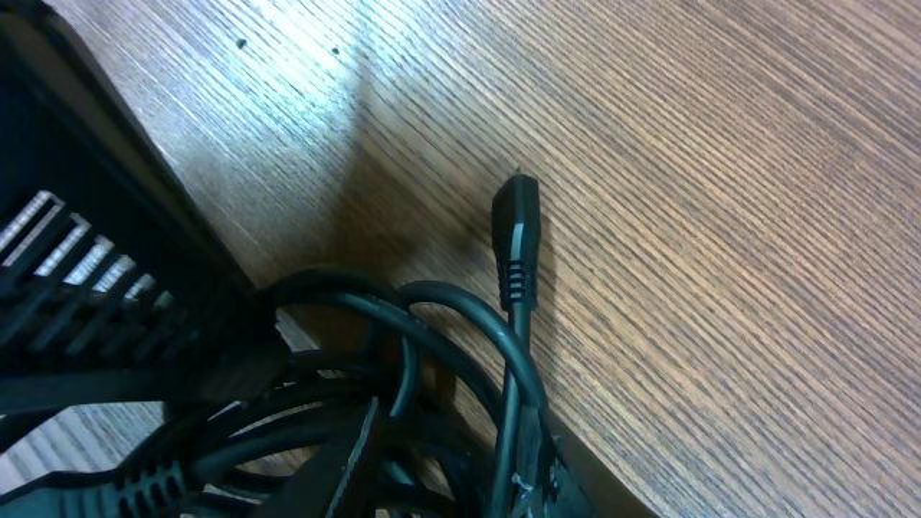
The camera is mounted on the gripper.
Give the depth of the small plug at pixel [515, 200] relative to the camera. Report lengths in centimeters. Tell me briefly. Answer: From the viewpoint of this photo, the small plug at pixel [515, 200] is 12.4 cm away.
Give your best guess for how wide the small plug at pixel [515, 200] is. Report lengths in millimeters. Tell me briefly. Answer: The true width of the small plug at pixel [515, 200] is 12 mm.
